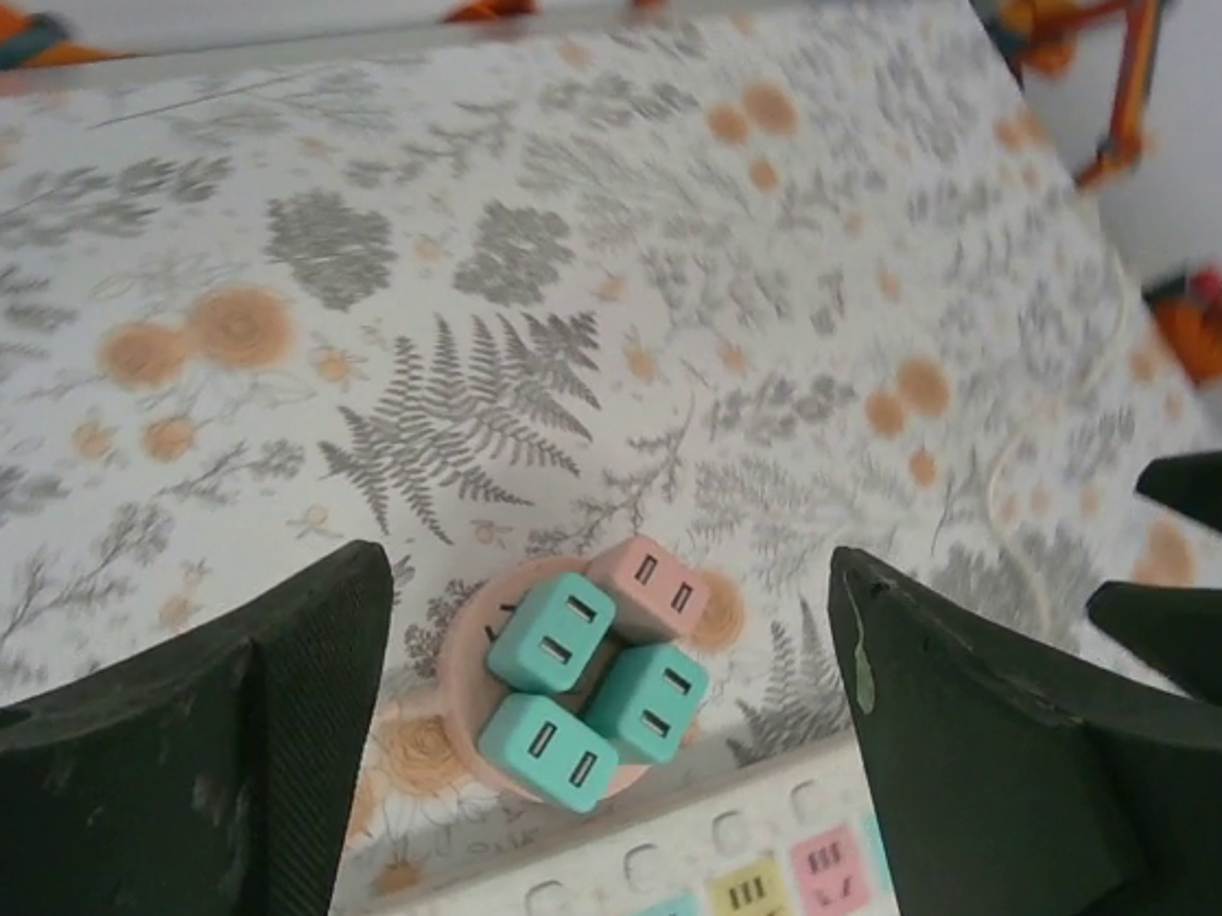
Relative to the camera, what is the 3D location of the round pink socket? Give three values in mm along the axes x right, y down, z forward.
(-51, 93, 332)

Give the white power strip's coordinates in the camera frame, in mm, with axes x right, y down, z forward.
(65, 177, 356)

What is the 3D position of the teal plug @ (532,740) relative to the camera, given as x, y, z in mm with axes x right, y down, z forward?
(-23, 99, 294)

